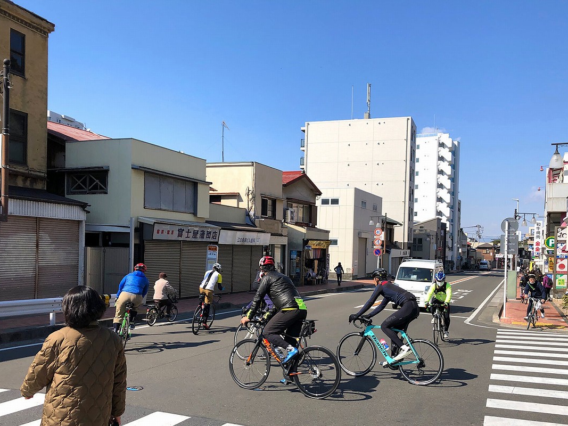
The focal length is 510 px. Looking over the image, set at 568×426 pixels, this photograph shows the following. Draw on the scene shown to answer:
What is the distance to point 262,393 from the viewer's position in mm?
7467

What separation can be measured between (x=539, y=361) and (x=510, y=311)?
37.0ft

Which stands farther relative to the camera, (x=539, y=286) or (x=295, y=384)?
(x=539, y=286)

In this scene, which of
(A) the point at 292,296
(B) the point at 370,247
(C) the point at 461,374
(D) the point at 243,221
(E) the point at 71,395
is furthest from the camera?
(B) the point at 370,247

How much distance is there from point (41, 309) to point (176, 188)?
10728mm

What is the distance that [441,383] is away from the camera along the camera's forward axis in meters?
8.17

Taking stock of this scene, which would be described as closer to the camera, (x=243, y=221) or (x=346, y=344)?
(x=346, y=344)

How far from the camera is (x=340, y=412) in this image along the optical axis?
261 inches

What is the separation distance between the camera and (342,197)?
4841 cm

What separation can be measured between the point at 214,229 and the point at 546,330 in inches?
563

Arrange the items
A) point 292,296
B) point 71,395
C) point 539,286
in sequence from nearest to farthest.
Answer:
point 71,395 < point 292,296 < point 539,286

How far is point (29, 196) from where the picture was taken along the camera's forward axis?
53.7ft

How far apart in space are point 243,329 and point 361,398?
6513mm

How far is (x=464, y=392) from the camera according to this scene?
771 centimetres

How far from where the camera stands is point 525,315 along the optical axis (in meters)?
19.2

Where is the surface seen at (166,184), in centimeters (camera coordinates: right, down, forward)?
(-512, -125, 2235)

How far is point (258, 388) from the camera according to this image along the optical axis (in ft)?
25.3

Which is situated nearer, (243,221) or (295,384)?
(295,384)

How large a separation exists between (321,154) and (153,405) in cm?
6856

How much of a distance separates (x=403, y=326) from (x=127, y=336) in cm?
583

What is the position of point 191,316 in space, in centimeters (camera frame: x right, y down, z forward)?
(-315, 352, 1745)

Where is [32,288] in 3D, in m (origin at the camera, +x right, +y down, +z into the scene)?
(-8.30, 2.50, 16.95)

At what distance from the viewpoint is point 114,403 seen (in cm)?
364
